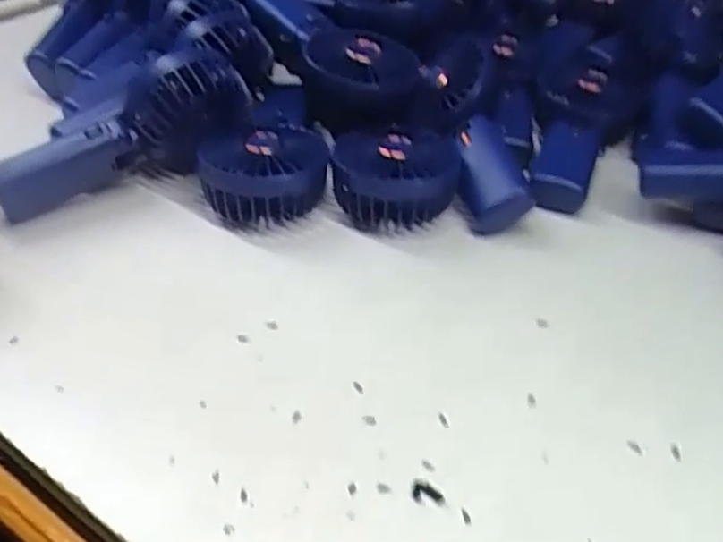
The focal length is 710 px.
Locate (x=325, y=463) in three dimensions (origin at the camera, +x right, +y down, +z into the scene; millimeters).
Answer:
(-17, 91, 335)

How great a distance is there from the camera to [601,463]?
0.345 m

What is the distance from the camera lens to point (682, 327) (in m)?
0.425

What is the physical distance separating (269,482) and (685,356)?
0.246 metres

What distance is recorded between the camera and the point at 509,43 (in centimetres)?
64.9

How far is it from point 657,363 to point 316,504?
21.0 cm

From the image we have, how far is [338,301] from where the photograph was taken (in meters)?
0.424

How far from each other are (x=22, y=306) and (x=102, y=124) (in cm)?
12.9

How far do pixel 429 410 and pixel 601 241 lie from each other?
0.668 feet

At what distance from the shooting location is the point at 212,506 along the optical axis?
31.4 centimetres

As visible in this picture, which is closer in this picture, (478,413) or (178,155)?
(478,413)

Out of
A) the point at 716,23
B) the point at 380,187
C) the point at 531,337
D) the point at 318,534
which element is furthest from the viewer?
the point at 716,23

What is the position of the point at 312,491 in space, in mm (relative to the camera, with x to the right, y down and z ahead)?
(-22, 101, 323)

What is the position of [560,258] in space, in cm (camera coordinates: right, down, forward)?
(13.2, -0.8, 46.9)

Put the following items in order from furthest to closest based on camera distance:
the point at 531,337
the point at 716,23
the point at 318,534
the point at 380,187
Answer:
the point at 716,23, the point at 380,187, the point at 531,337, the point at 318,534

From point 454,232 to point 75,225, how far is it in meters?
0.259

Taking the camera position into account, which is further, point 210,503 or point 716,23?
point 716,23

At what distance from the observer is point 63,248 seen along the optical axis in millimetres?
468

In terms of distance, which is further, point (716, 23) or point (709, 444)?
point (716, 23)

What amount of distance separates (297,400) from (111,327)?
0.410 feet

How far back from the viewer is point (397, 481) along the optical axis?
330 millimetres

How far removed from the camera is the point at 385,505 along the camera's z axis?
32.1 centimetres

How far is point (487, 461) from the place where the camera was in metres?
0.342
